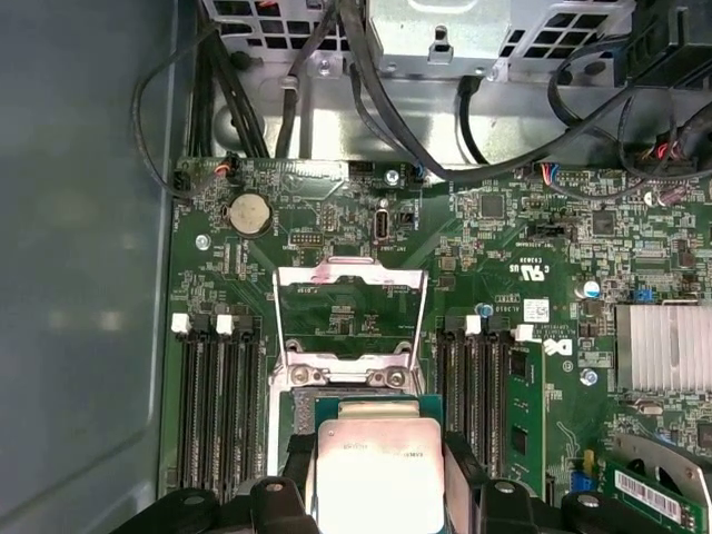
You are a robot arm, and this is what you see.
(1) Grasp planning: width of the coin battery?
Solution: 2.1cm
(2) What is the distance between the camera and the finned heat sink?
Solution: 21.1cm
